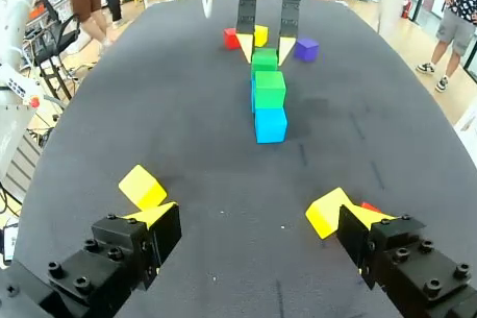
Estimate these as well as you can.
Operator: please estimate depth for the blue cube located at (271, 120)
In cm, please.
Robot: 22.8
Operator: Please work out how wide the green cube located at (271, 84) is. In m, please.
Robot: 0.030
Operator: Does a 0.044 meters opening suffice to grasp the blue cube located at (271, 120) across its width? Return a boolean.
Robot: True
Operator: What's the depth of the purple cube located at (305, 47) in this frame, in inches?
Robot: 13.5
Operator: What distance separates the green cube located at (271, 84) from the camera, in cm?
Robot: 22.0
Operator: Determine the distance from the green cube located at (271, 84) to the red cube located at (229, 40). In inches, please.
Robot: 7.8
